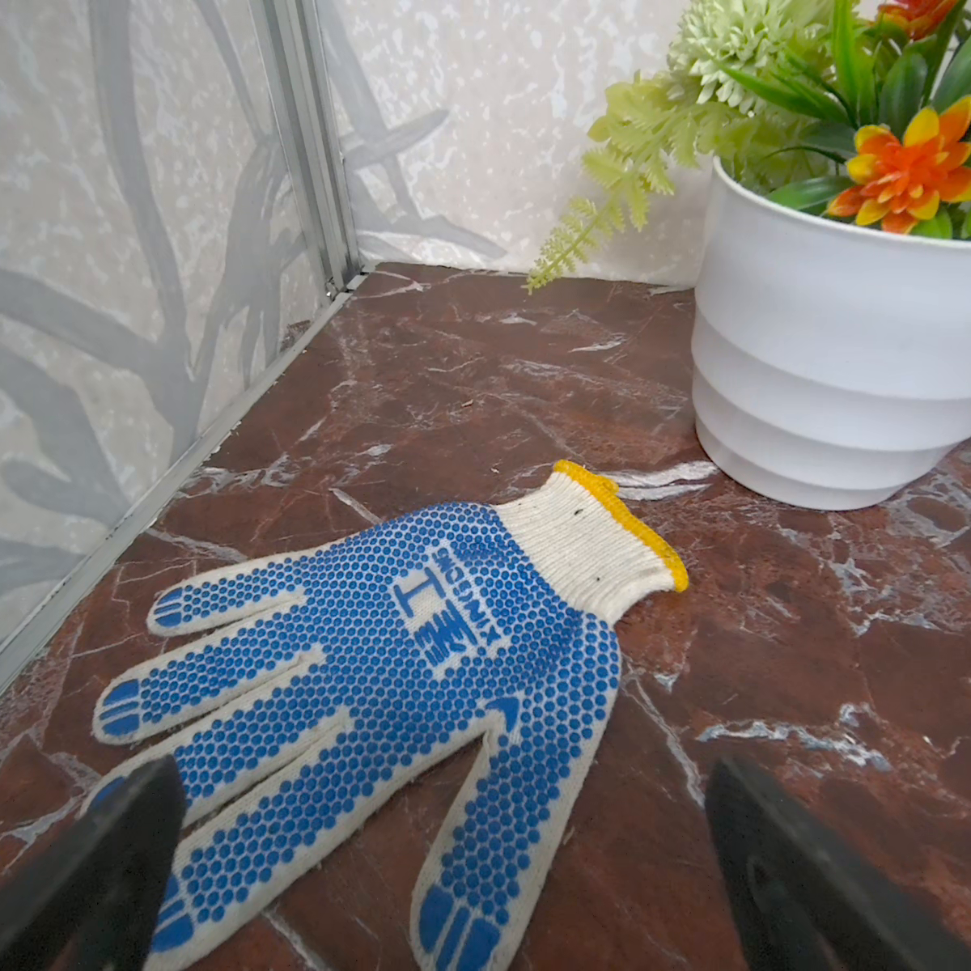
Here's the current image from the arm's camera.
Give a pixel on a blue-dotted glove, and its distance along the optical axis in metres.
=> 383,672, 0.197 meters
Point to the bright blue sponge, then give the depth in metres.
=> The camera can't see the bright blue sponge from here.
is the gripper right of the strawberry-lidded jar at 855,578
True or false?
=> The camera can't see the strawberry-lidded jar from here.
